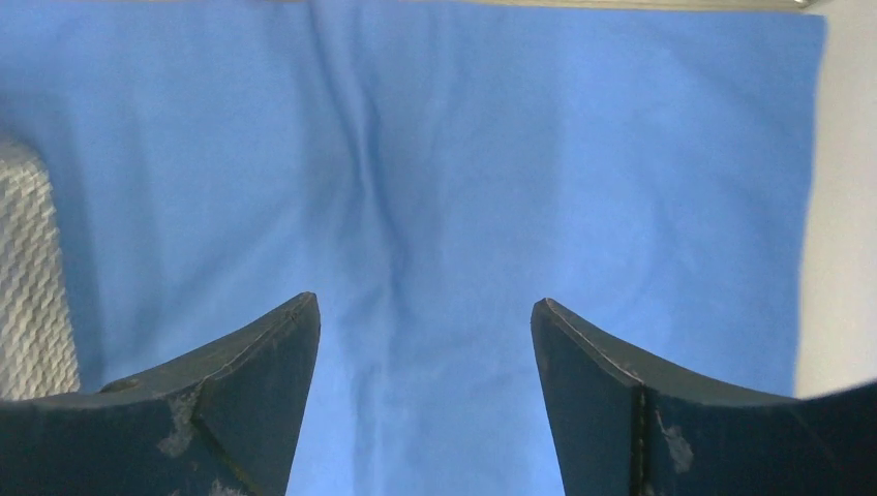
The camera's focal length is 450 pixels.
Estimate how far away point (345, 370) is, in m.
0.243
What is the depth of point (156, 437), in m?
0.063
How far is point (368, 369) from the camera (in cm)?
24.5
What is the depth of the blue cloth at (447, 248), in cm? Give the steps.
Physical span ≈ 41.4 cm
Edges: (63, 248), (800, 248)
Apparent span = 800 − 63 = 737 px
Depth = focal length × physical span ÷ apparent span = 450 × 41.4 ÷ 737 = 25.3 cm
